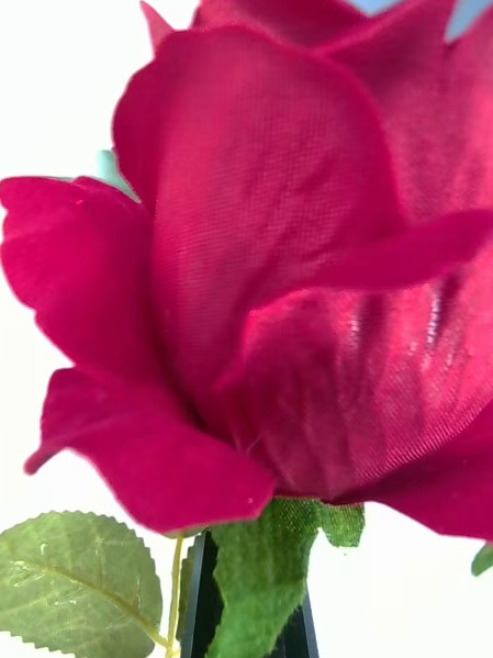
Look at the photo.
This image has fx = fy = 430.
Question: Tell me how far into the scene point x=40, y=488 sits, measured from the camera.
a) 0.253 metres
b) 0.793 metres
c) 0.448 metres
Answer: a)

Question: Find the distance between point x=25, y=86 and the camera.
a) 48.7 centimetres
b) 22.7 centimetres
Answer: b)

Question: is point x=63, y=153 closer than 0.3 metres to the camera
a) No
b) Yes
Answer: b)

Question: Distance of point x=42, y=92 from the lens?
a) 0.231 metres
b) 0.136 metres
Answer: a)

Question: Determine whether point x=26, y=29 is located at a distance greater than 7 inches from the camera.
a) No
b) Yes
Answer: b)

